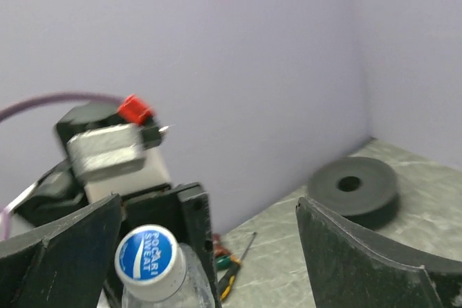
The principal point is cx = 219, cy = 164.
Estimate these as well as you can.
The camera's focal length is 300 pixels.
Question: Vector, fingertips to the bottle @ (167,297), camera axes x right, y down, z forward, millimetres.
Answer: (-19, 45, -6)

